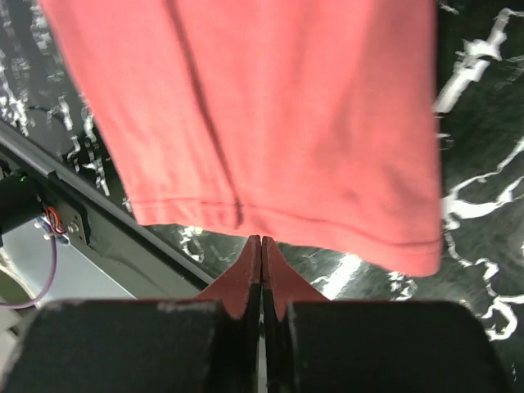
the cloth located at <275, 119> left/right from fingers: 8 mm right
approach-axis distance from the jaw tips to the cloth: 73 mm
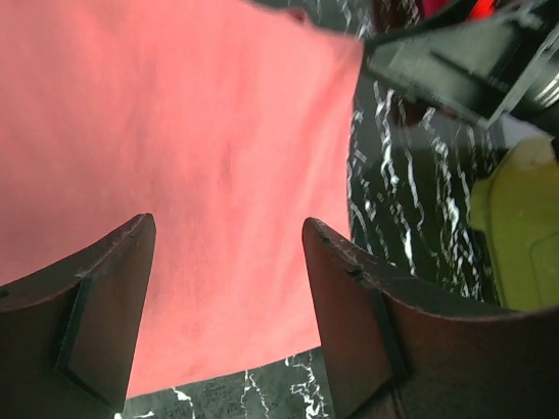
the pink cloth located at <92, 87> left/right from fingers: 62 mm left
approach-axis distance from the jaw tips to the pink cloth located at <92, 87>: 65 mm
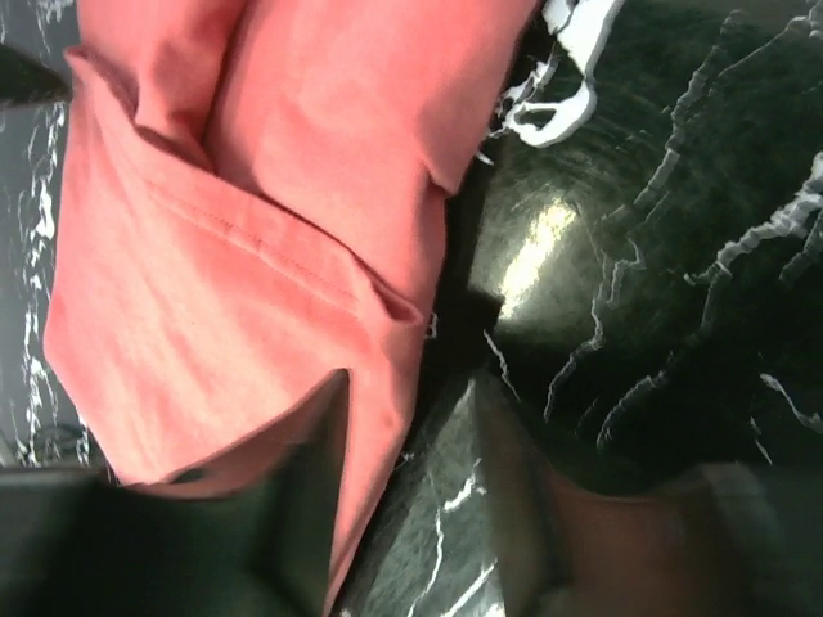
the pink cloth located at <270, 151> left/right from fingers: 47 mm left
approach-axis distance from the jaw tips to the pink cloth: 69 mm
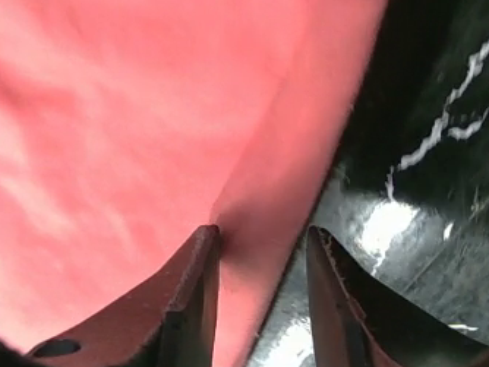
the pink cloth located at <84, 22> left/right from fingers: 47 mm left
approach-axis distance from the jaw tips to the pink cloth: 45 mm
